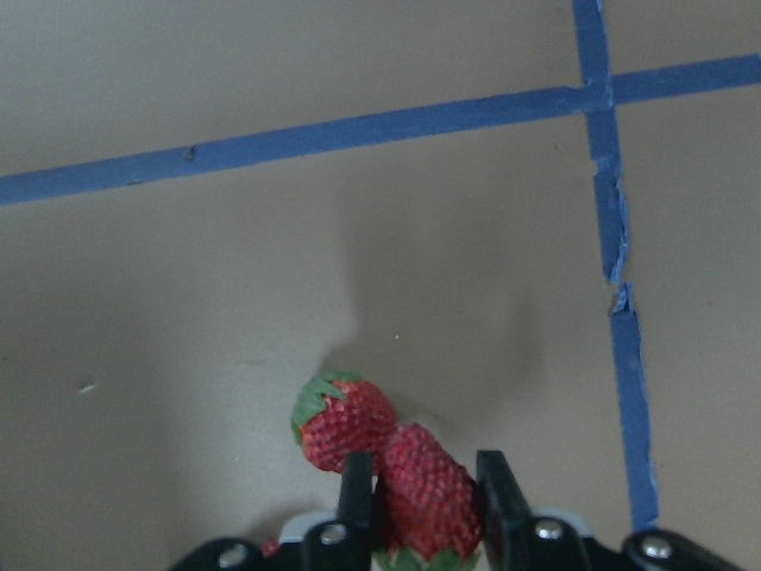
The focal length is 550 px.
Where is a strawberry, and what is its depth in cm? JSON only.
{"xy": [341, 415], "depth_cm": 16.5}
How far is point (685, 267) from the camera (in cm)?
18.6
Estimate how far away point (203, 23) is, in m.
0.18
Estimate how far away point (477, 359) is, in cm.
19.0
